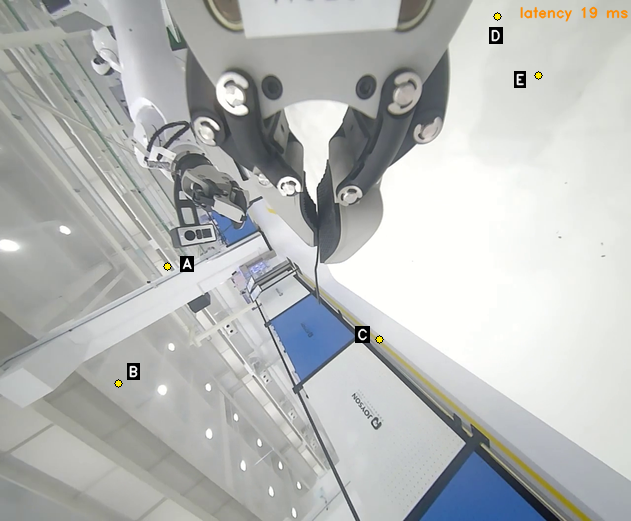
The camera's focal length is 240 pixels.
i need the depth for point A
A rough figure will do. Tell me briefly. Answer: In this image, the depth of point A is roughly 4.4 m.
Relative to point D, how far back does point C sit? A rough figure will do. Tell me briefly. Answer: Relative to the camera, point C is deeper than point D by 2.2 m.
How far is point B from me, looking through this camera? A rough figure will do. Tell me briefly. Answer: The estimated depth of point B from the camera is 3.0 m.
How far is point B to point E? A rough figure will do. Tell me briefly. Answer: The estimated distance from point E to point B is 4.5 m.
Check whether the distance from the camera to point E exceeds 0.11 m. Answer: yes
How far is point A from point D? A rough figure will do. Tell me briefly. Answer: Measured point to point, point A and point D are 5.4 m apart.
